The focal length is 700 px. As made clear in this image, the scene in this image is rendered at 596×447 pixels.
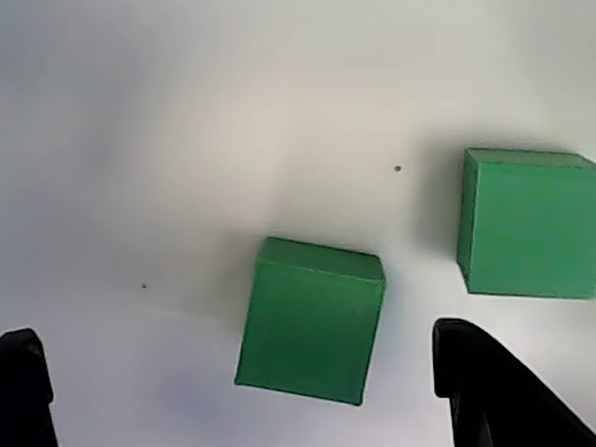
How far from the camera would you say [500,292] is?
105 mm

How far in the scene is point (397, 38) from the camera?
0.123 meters

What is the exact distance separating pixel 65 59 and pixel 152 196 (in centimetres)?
3.3

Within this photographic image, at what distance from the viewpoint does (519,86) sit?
0.401 ft

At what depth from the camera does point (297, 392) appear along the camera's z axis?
11.2 cm

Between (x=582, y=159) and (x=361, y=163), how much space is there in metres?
0.040

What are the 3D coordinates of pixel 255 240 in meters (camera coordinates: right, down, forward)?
(-0.008, 0.003, 0.127)

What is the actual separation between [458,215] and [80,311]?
75mm

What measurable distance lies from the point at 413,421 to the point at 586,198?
0.181 feet

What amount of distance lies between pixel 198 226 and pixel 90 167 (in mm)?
24

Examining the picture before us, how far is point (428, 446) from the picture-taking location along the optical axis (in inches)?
5.07

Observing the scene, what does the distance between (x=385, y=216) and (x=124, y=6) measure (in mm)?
64

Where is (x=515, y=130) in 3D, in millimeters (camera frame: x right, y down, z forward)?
(40, -17, 123)

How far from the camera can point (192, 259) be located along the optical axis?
5.02 inches

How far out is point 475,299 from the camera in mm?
126

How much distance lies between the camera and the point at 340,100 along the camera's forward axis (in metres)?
0.124

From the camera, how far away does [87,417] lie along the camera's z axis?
0.132 m

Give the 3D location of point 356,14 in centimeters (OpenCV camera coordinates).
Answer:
(1.0, -3.8, 12.3)
